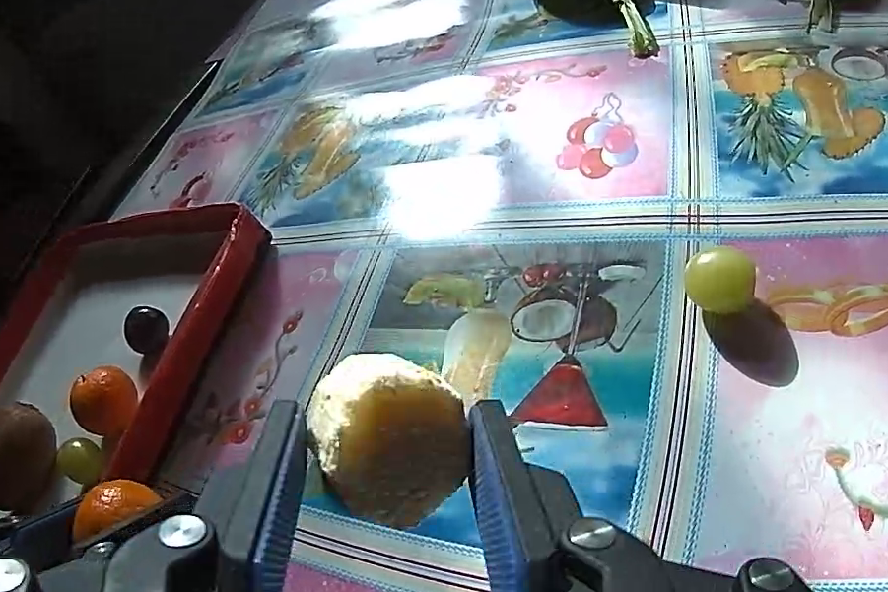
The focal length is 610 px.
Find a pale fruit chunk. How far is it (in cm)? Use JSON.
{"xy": [387, 442], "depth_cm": 10.6}
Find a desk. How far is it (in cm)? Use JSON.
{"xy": [834, 487], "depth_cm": 13.0}
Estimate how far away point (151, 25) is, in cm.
154.0
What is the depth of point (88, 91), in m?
1.778
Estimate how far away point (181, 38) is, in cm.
155.3
